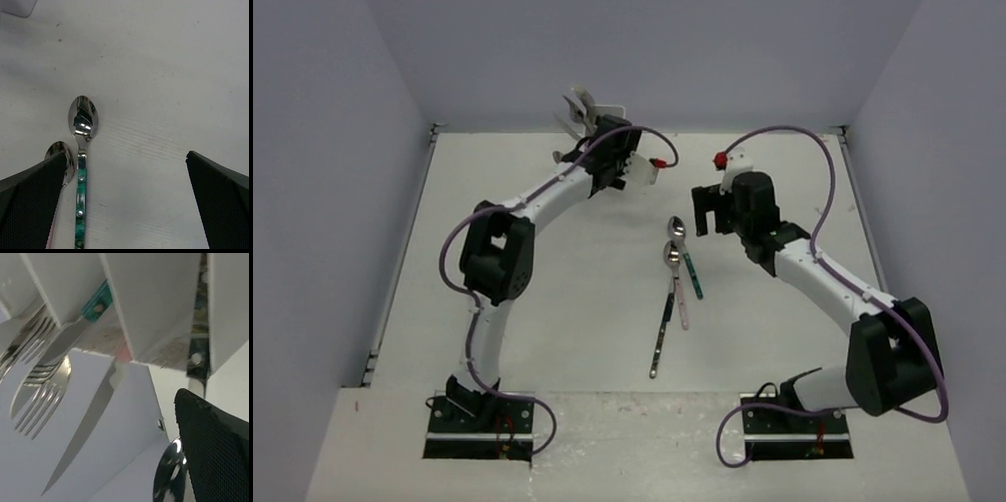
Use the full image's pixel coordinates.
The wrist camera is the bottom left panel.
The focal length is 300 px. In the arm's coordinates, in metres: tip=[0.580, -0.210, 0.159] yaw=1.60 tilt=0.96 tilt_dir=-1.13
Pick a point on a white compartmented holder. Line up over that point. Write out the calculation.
White compartmented holder: at (155, 286)
Going straight down, the gripper lands at: (197, 320)
Error right in the image ≈ -0.032 m
Error up in the image ≈ 0.001 m
Image right, in the arm's axes = (cos(yaw), sin(yaw)) = (cos(1.60), sin(1.60)) = (-0.029, 1.000)
Image up, in the arm's axes = (-sin(yaw), cos(yaw)) = (-1.000, -0.029)
Move = error right × image right + error up × image up = -0.032 × (-0.029, 1.000) + 0.001 × (-1.000, -0.029) = (0.000, -0.032) m
Target = tip + move = (0.580, -0.210) + (0.000, -0.032) = (0.580, -0.242) m
Length of the move = √(0.000² + (-0.032)²) = 0.032 m
Lined up before the move (within 0.02 m)? 0.032 ≥ 0.02, so no
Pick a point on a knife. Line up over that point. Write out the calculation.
Knife: at (86, 423)
Going straight down, the gripper lands at: (197, 320)
Error right in the image ≈ -0.003 m
Error up in the image ≈ -0.071 m
Image right, in the arm's axes = (cos(yaw), sin(yaw)) = (cos(1.60), sin(1.60)) = (-0.029, 1.000)
Image up, in the arm's axes = (-sin(yaw), cos(yaw)) = (-1.000, -0.029)
Move = error right × image right + error up × image up = -0.003 × (-0.029, 1.000) + (-0.071) × (-1.000, -0.029) = (0.071, -0.001) m
Target = tip + move = (0.580, -0.210) + (0.071, -0.001) = (0.651, -0.211) m
Length of the move = √(0.071² + (-0.001)²) = 0.071 m
Lined up before the move (within 0.02 m)? 0.071 ≥ 0.02, so no
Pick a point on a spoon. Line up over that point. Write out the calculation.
Spoon: at (174, 492)
Going straight down, the gripper lands at: (197, 320)
Error right in the image ≈ 0.065 m, after correcting for the viewing angle (in raw pixels, the point is left of the landing spot)
Error up in the image ≈ -0.047 m
Image right, in the arm's axes = (cos(yaw), sin(yaw)) = (cos(1.60), sin(1.60)) = (-0.029, 1.000)
Image up, in the arm's axes = (-sin(yaw), cos(yaw)) = (-1.000, -0.029)
Move = error right × image right + error up × image up = 0.065 × (-0.029, 1.000) + (-0.047) × (-1.000, -0.029) = (0.045, 0.066) m
Target = tip + move = (0.580, -0.210) + (0.045, 0.066) = (0.625, -0.144) m
Length of the move = √(0.045² + 0.066²) = 0.080 m
Lined up before the move (within 0.02 m)? 0.080 ≥ 0.02, so no
